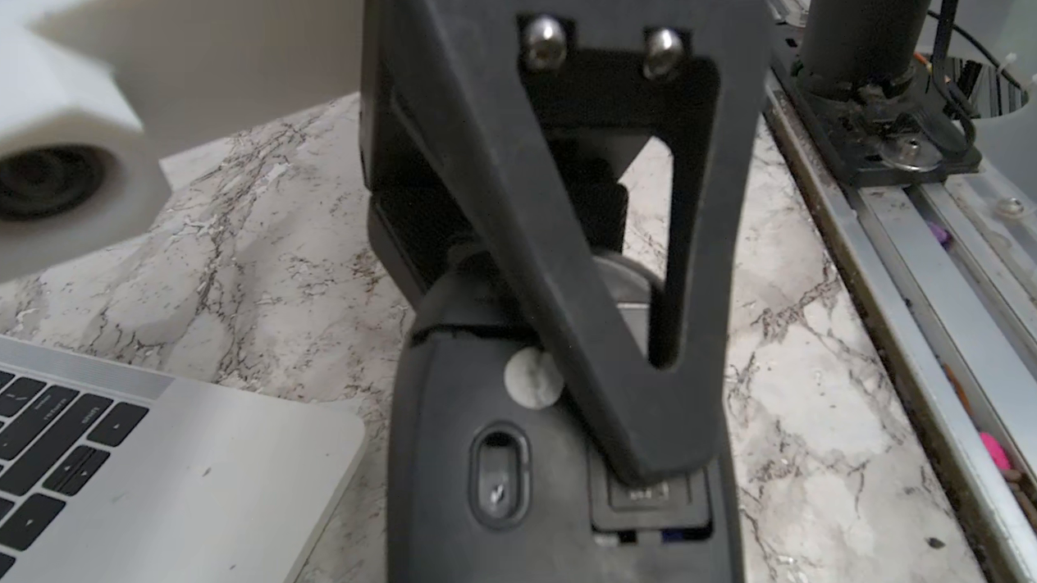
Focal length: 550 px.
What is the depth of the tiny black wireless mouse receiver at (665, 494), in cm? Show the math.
Actual size ≈ 1.8 cm
Edge pixels: (589, 494), (709, 494)
Size in the image = 709 − 589 = 120 px
Depth = focal length × actual size / size in the image = 550 × 1.8 / 120 = 8.2 cm
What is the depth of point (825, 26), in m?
0.321
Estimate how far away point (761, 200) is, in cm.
28.8
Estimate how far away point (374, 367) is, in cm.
23.3
